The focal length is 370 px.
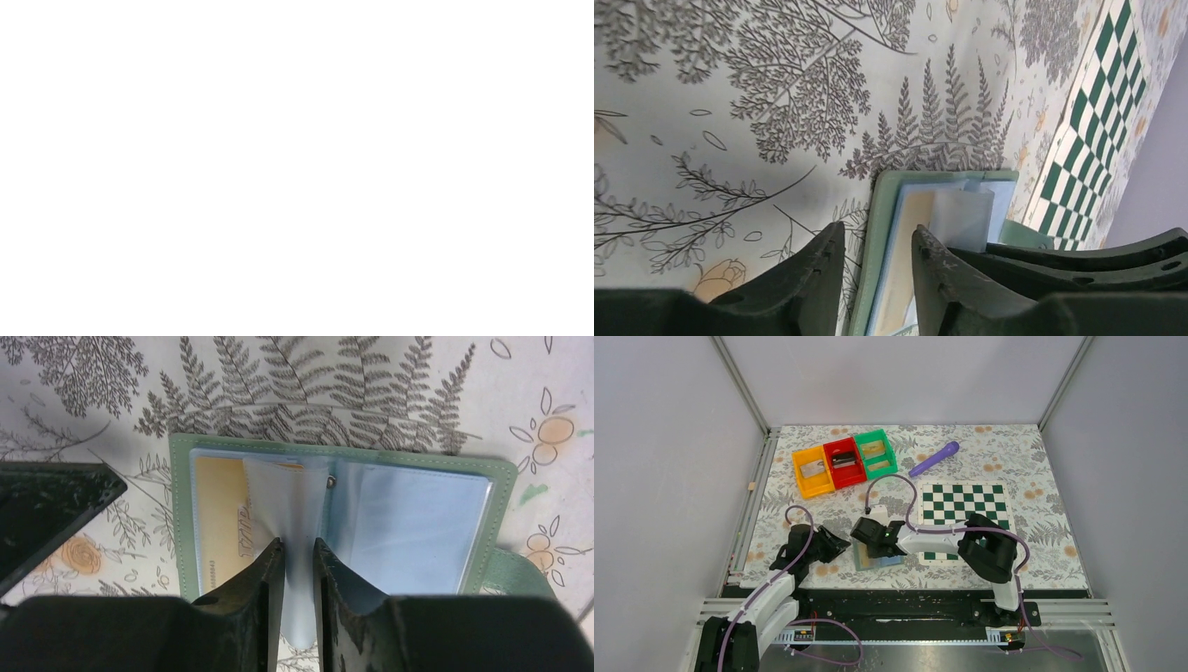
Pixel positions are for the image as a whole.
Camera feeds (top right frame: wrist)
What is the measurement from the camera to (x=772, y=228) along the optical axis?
0.452ft

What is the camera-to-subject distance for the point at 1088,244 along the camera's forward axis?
2.061 feet

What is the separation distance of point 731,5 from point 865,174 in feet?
0.283

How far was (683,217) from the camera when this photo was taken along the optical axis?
11.1 cm

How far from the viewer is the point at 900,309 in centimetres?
21.2

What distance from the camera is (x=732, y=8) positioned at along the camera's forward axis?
0.107 meters

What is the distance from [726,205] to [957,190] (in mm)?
134

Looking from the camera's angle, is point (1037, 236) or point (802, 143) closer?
point (802, 143)

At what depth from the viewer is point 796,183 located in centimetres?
14.1

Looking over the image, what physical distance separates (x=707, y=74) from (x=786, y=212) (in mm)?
57

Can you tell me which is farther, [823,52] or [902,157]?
[902,157]

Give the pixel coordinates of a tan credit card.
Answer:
[904, 267]

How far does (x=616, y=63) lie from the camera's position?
0.090m

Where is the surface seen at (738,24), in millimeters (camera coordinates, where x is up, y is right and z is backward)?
(42, -45, -110)

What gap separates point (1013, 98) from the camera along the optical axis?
0.260m

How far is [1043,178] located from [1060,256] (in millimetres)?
166

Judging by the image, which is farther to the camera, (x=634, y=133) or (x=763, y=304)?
(x=634, y=133)

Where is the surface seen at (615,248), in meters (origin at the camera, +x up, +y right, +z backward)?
(-0.023, -0.077, -0.100)
